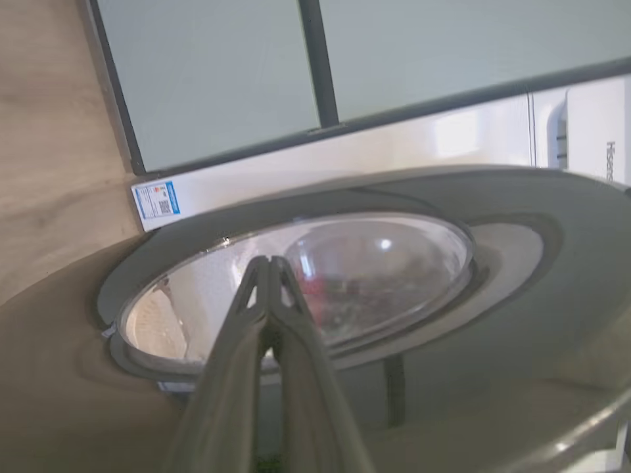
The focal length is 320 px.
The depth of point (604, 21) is 0.35 m.
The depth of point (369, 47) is 0.43 m.
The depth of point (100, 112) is 0.64 m.
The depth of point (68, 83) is 0.57 m.
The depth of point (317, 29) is 0.44 m.
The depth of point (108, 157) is 0.65 m.
